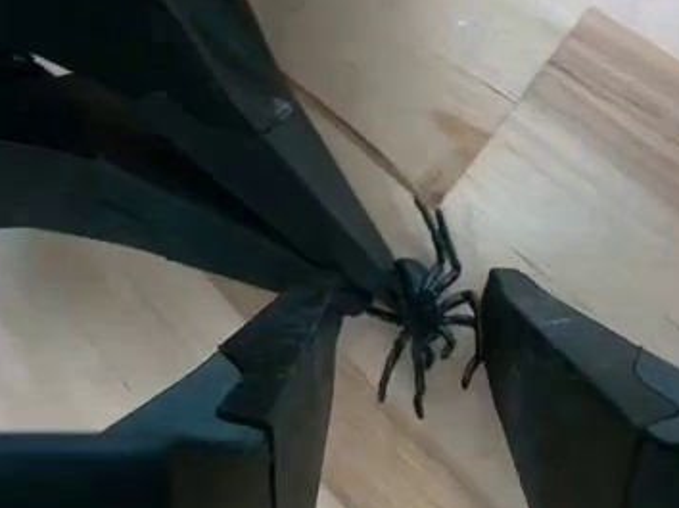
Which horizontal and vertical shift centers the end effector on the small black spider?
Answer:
Left by 0 millimeters and down by 2 millimeters.
